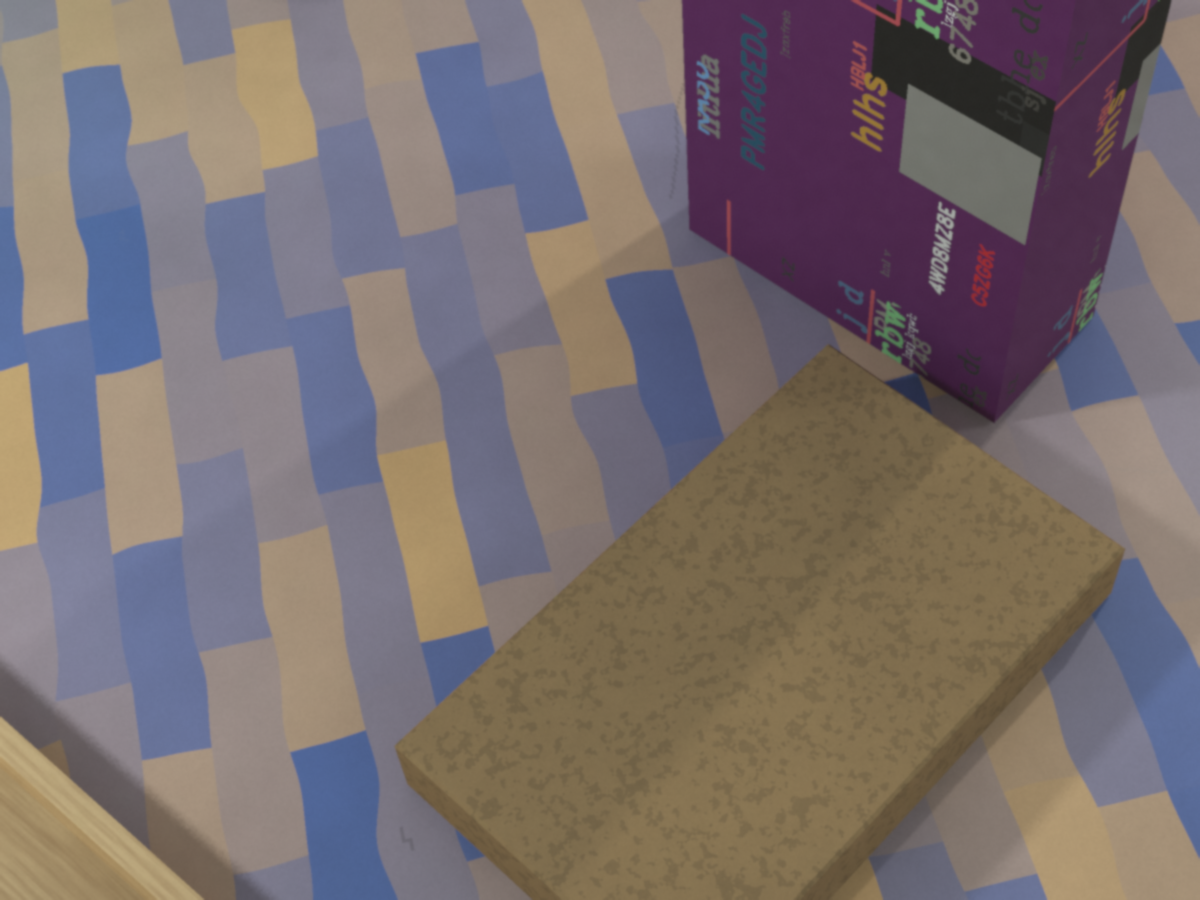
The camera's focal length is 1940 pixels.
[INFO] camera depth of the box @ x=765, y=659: 401 mm
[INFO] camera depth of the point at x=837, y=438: 430 mm
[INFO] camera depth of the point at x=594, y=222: 496 mm
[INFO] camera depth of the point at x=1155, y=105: 507 mm
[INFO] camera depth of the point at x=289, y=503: 454 mm
